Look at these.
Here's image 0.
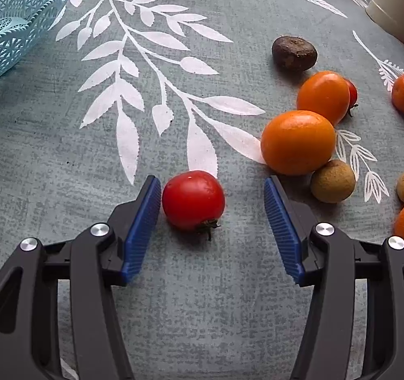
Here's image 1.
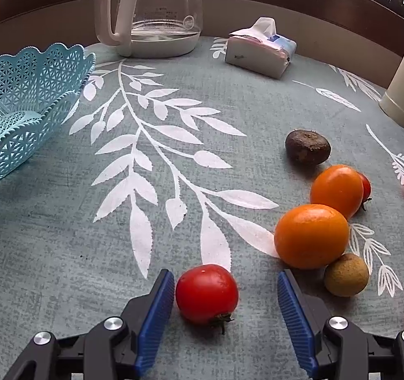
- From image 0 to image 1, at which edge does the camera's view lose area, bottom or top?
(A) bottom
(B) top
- (A)
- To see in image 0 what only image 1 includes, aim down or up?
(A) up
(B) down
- (A)
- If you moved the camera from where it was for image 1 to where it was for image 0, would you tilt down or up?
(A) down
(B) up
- (A)
